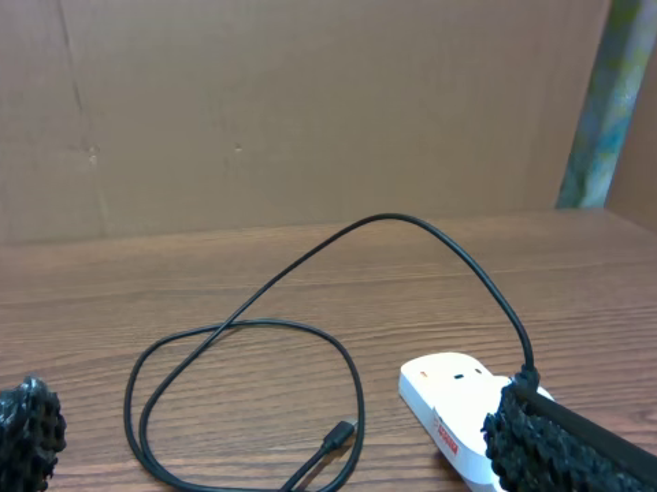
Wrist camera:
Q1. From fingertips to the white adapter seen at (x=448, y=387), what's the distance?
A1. About 26.0cm.

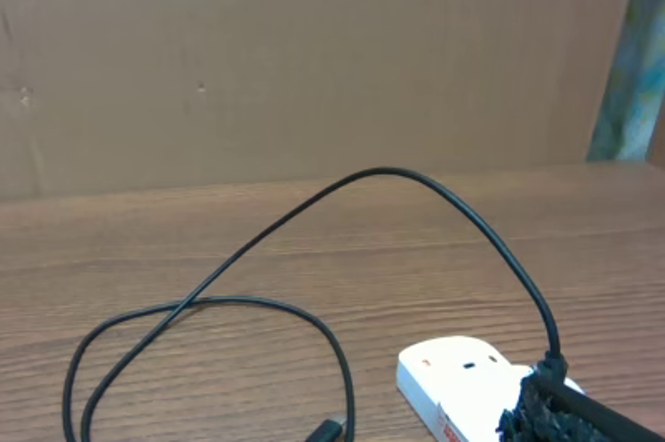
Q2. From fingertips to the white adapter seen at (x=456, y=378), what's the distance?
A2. About 26.0cm.

